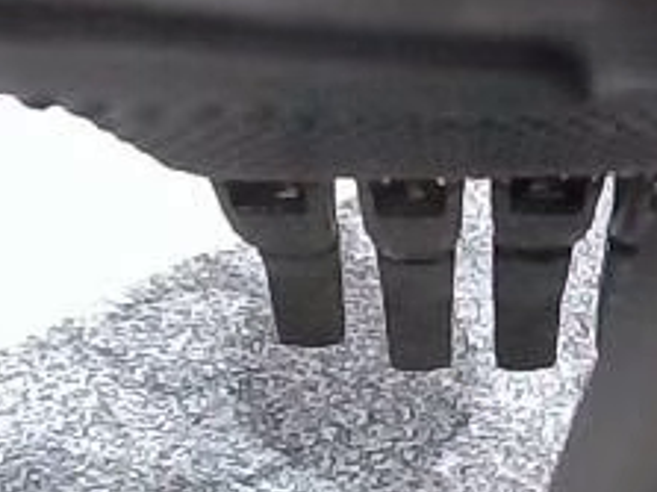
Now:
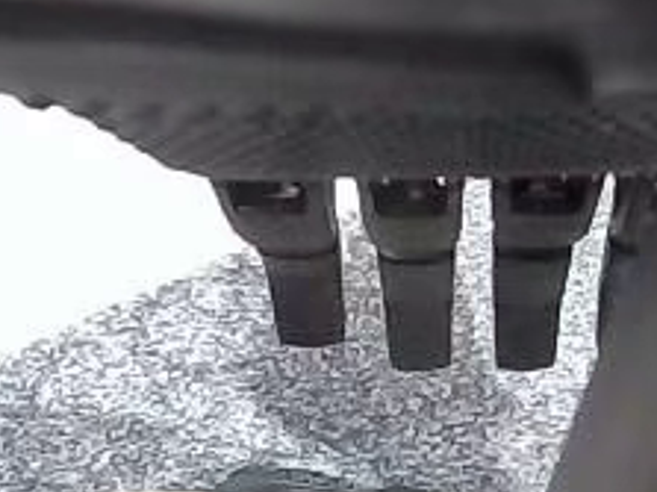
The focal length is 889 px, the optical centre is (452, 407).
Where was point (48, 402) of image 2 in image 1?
out of view
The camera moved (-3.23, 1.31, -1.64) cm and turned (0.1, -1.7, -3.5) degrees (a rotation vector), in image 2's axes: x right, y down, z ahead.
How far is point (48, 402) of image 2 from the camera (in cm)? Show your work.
Match in image 1: out of view, so can't triangulate
Depth by eye ≈ 47.6 cm
